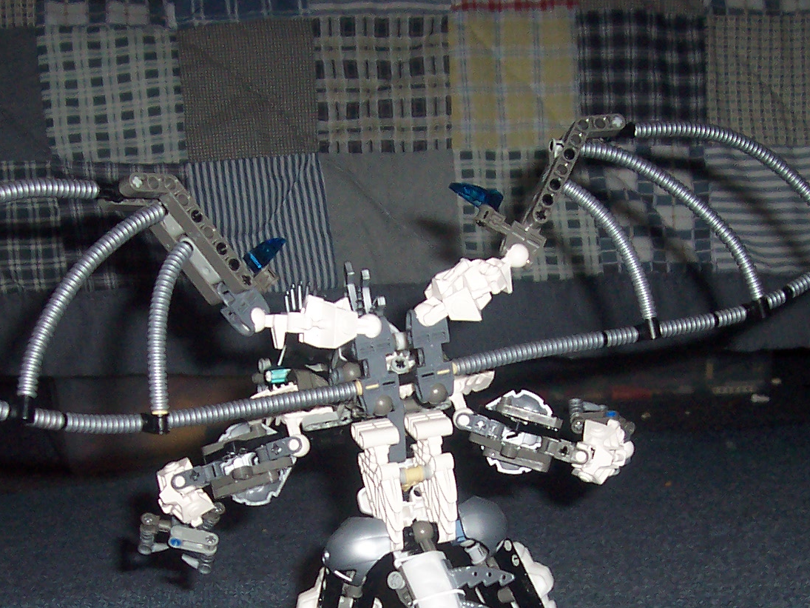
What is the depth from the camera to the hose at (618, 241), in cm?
70.2
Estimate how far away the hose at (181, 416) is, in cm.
61.6
